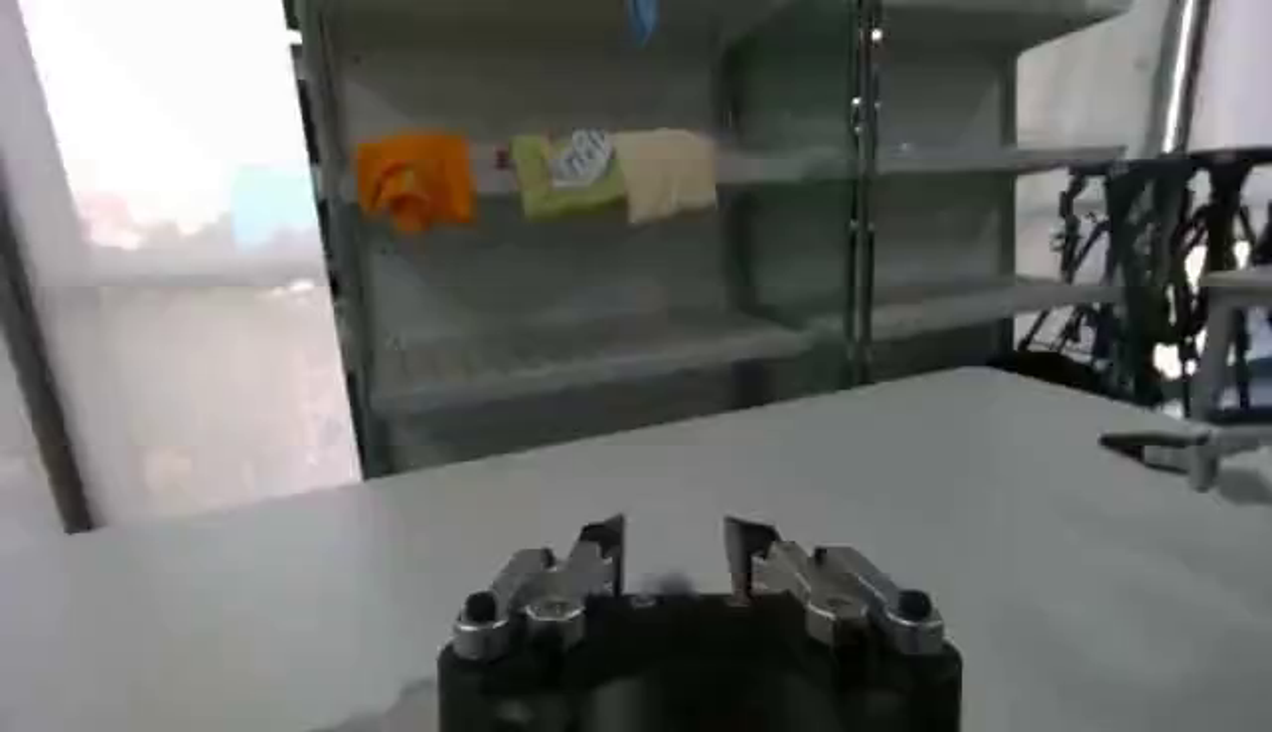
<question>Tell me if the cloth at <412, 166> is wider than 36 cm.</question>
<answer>no</answer>
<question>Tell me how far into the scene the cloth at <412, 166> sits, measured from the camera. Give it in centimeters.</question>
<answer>106.7</answer>
